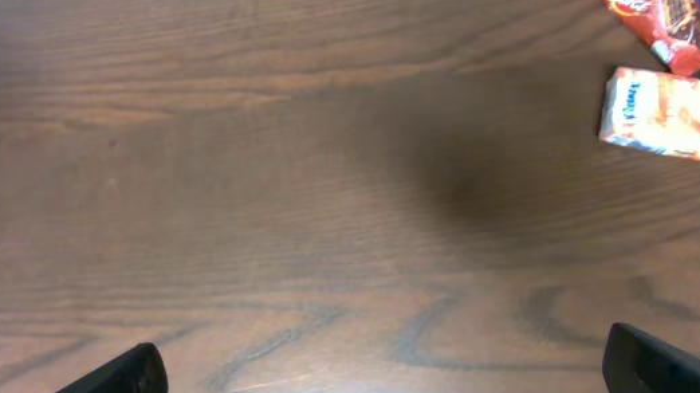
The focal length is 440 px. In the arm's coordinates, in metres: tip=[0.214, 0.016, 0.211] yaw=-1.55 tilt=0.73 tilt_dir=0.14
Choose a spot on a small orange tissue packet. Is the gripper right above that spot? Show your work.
Small orange tissue packet: at (664, 107)
Spot straight below the gripper: (406, 355)
Offset right in the picture ~ 0.181 m
Offset up in the picture ~ 0.165 m
Picture right, in the arm's axes = (cos(yaw), sin(yaw)) = (cos(-1.55), sin(-1.55)) = (0.021, -1.000)
Picture up, in the arm's axes = (-sin(yaw), cos(yaw)) = (1.000, 0.021)
Move = offset right * picture right + offset up * picture up = 0.181 * (0.021, -1.000) + 0.165 * (1.000, 0.021) = (0.169, -0.178) m
Target = tip + move = (0.214, 0.016) + (0.169, -0.178) = (0.383, -0.162) m
Length of the move = sqrt(0.169**2 + (-0.178)**2) = 0.245 m
Lined up (within 0.02 m)? 0.245 >= 0.02, so no
